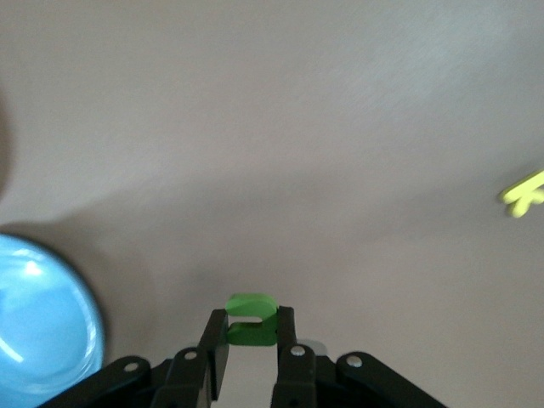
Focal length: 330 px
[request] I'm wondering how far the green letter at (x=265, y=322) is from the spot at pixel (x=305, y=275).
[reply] approx. 14.0cm
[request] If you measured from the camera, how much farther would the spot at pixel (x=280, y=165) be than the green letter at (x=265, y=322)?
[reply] approx. 11.9cm
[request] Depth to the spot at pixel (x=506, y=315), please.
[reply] approx. 27.3cm
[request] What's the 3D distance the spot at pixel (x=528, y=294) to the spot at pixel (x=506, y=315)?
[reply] approx. 2.5cm
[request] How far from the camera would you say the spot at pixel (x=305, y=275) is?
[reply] approx. 28.6cm
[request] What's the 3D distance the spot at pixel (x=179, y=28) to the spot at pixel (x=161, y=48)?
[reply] approx. 2.2cm
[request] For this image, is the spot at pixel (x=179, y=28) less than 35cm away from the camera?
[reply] yes
